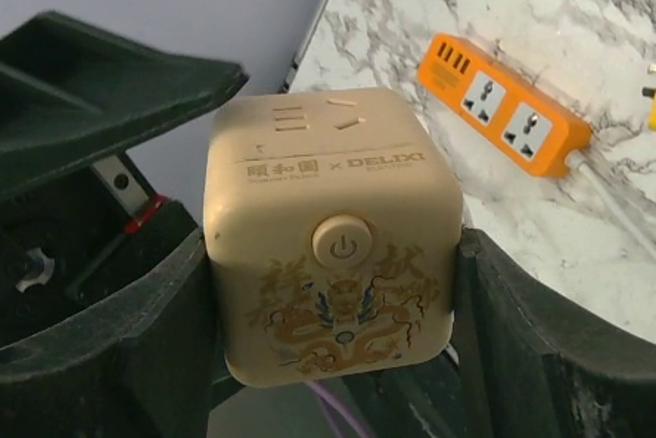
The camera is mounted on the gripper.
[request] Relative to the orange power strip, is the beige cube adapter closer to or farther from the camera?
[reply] Closer.
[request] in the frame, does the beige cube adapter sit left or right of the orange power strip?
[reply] Left.
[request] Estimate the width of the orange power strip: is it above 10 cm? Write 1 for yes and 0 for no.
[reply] 0
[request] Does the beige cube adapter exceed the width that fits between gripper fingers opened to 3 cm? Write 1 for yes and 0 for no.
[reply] 1
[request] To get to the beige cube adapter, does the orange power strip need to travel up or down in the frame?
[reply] Down.
